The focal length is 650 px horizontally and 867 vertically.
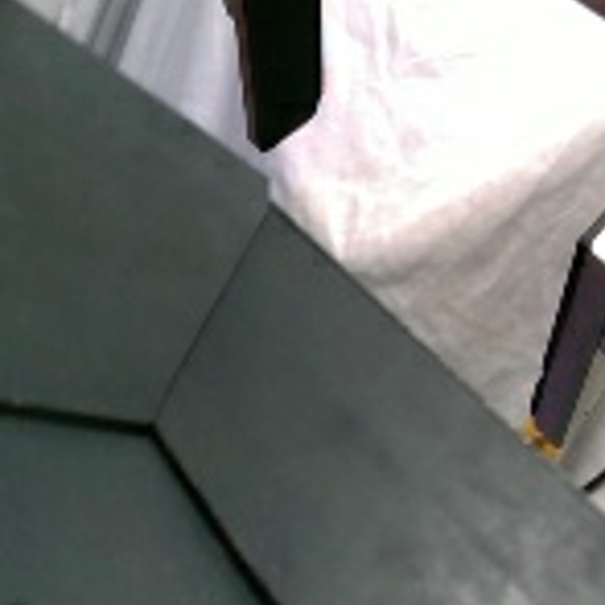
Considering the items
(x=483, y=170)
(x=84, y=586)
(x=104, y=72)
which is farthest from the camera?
(x=483, y=170)

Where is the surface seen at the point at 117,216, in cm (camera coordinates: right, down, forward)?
(-13.5, -4.7, 49.5)

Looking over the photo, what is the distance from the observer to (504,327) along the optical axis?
1.901ft

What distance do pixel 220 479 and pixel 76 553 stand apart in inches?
4.91

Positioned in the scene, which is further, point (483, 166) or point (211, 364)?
point (483, 166)

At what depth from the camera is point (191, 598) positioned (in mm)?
375

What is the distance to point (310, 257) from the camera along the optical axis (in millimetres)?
591

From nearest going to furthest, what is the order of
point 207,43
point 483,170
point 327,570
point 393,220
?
point 327,570 < point 483,170 < point 393,220 < point 207,43

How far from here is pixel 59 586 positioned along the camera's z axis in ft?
1.06

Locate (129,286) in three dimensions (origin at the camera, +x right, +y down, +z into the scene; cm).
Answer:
(-12.7, -0.8, 49.4)

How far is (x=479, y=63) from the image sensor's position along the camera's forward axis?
63.1cm

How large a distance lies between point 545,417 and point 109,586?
26.2 centimetres

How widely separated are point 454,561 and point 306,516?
102 mm

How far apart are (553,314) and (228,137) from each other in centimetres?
43.1

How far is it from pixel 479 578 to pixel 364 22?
1.603 ft

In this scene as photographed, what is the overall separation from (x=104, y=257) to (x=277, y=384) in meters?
0.14

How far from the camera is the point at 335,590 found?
400 millimetres

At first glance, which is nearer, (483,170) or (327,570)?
(327,570)

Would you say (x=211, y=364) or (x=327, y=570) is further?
(x=211, y=364)

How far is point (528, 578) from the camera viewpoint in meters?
0.40

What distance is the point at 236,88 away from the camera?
2.687ft

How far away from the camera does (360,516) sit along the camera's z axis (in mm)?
431

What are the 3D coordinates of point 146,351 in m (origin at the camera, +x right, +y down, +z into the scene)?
(-0.116, 0.029, 0.498)
